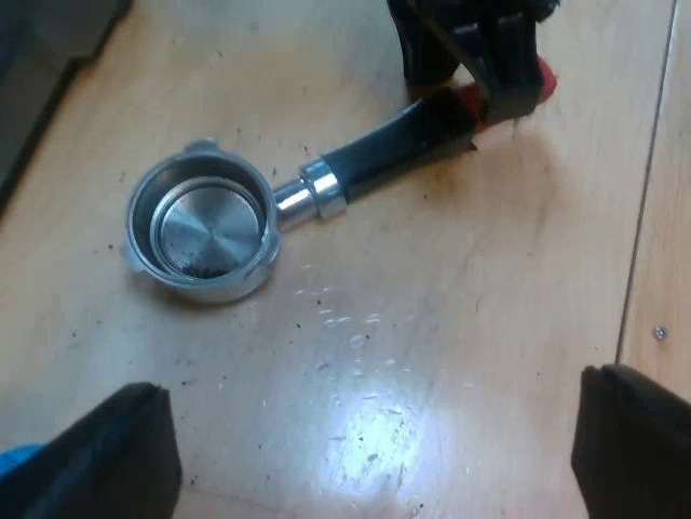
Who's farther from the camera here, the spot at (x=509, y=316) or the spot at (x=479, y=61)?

the spot at (x=509, y=316)

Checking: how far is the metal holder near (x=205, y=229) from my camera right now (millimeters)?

283 millimetres

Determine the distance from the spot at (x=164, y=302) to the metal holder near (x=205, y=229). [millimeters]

37 millimetres

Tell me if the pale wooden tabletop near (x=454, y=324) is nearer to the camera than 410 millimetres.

yes

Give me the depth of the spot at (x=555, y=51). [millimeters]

348 millimetres

